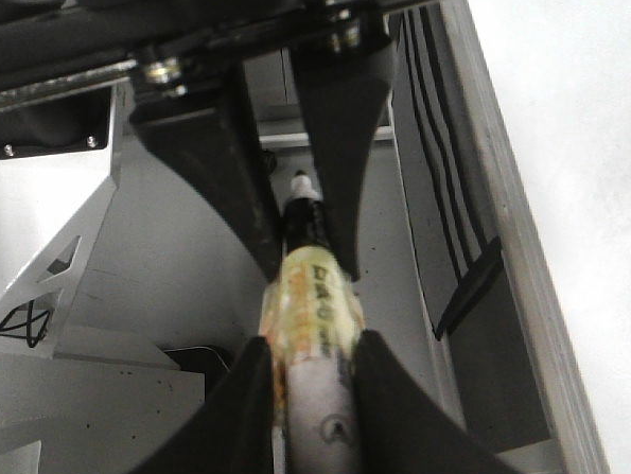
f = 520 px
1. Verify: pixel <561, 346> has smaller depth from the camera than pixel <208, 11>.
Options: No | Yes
No
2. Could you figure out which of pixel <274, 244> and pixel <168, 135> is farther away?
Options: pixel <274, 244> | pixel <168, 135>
pixel <274, 244>
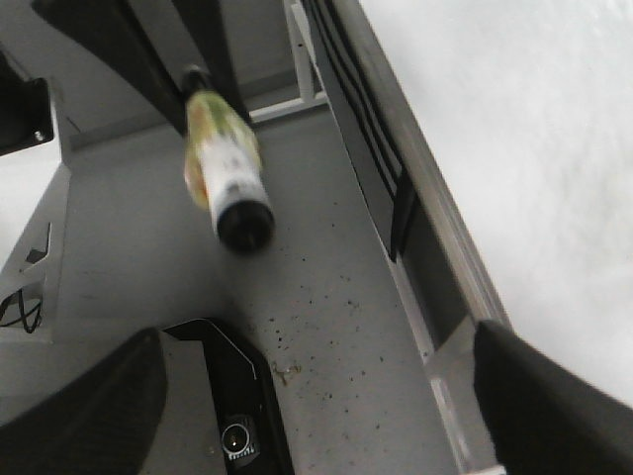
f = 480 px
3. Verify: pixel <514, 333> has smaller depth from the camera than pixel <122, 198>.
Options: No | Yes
Yes
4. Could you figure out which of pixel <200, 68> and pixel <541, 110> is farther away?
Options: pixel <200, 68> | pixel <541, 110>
pixel <541, 110>
